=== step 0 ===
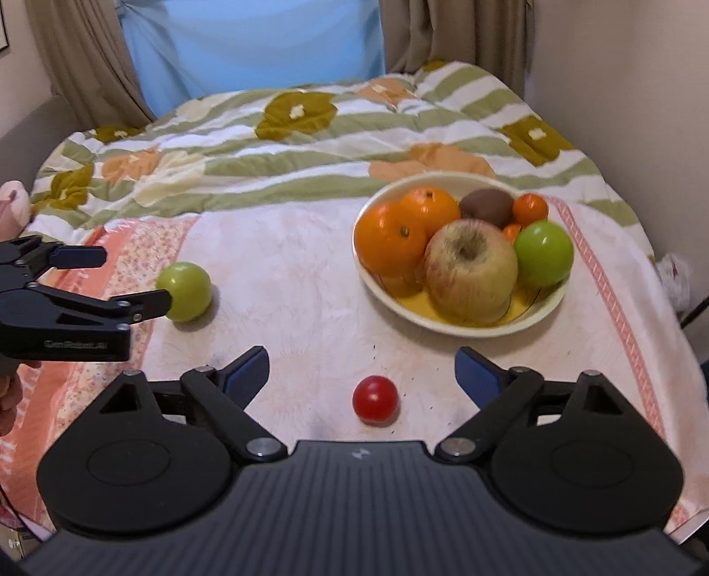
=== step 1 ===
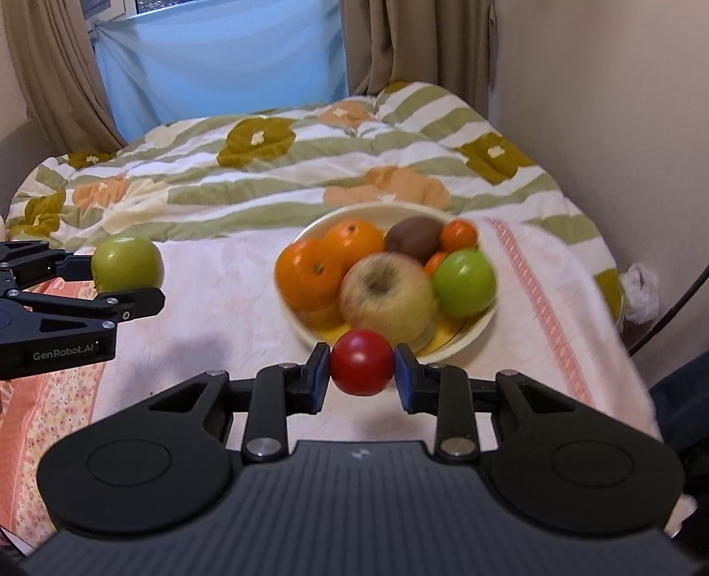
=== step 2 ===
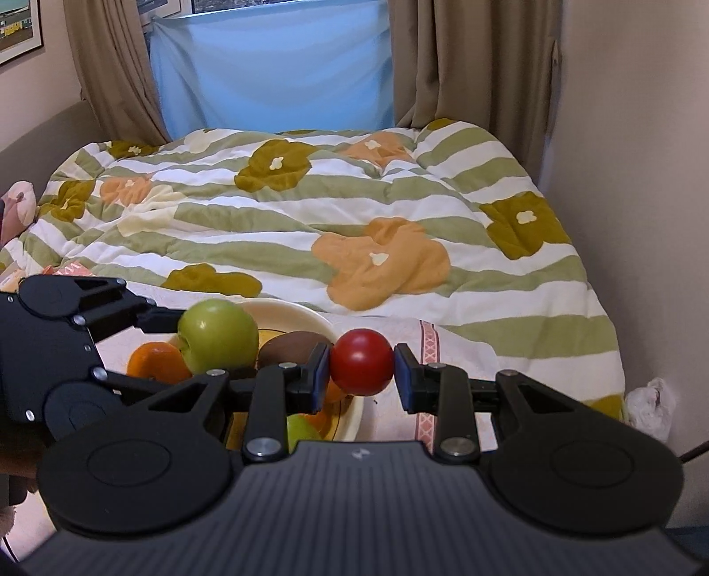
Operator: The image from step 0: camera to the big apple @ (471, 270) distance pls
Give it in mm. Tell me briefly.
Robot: The camera is 219 mm from the big apple @ (471, 270).
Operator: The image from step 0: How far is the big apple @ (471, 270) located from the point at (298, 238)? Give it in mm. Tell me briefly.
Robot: 189 mm
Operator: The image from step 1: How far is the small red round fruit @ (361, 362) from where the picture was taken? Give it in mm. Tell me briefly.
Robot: Depth: 129 mm.
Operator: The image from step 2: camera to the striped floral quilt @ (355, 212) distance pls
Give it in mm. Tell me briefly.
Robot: Roughly 749 mm from the viewpoint.
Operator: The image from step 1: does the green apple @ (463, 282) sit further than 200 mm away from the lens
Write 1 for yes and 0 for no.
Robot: 1
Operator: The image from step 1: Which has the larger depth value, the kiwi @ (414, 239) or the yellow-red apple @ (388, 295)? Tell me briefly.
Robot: The kiwi sits farther back.
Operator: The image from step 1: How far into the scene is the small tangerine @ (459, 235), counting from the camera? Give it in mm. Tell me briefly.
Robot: That's 296 mm.
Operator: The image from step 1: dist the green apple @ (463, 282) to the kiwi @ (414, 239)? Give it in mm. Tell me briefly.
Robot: That's roughly 84 mm.
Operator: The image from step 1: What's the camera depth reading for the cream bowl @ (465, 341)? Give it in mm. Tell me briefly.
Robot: It's about 237 mm away.
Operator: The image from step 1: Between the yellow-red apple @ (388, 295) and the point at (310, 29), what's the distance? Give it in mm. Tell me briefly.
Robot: I'd say 1400 mm.
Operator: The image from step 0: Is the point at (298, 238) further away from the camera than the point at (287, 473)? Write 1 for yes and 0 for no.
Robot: 1
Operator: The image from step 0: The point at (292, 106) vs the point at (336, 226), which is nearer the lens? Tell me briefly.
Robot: The point at (336, 226).
